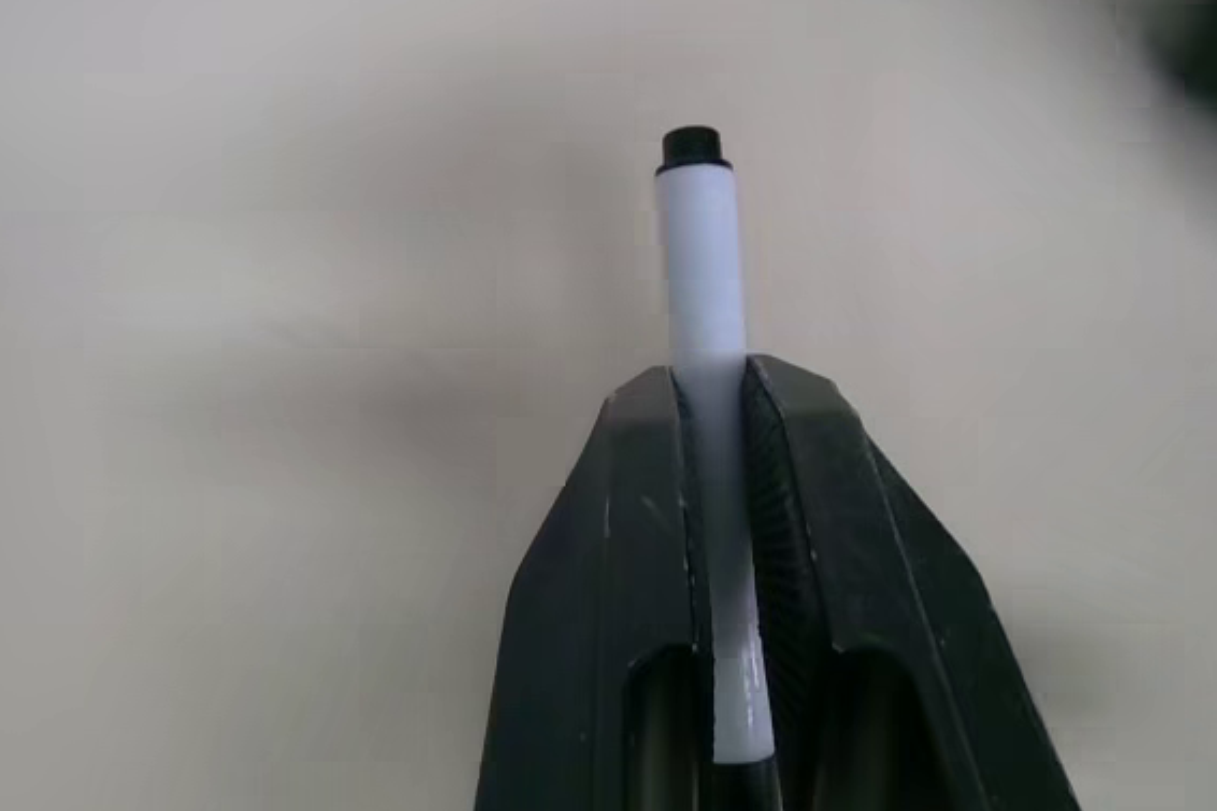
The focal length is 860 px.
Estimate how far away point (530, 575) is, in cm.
6.6
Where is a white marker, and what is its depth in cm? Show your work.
Pixel: (699, 207)
Edges: (691, 127), (744, 764)
Span in the image = √((744 - 691)² + (764 - 127)²) = 639 px
Actual span ≈ 6.8 cm
Depth = focal length · actual span / span in the image = 860 · 6.8 / 639 = 9.2 cm
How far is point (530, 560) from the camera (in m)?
0.068
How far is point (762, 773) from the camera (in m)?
0.084
